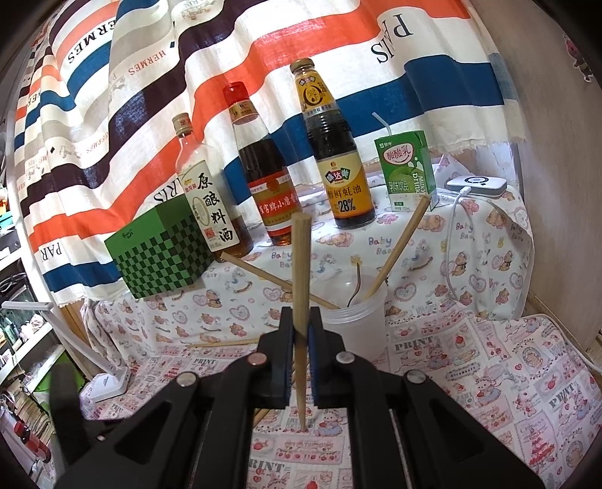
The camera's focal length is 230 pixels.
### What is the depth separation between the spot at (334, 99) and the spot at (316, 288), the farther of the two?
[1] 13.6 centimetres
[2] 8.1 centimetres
[2]

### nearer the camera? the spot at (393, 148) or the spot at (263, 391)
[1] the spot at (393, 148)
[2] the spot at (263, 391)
[2]

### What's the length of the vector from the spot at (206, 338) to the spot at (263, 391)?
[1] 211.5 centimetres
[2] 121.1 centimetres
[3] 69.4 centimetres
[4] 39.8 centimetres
[4]

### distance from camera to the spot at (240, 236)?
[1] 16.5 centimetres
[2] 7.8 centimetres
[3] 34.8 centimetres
[3]

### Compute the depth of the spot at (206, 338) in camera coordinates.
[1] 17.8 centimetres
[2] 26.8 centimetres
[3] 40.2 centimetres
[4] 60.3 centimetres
[3]

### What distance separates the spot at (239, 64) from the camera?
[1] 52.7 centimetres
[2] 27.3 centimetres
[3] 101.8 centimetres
[2]

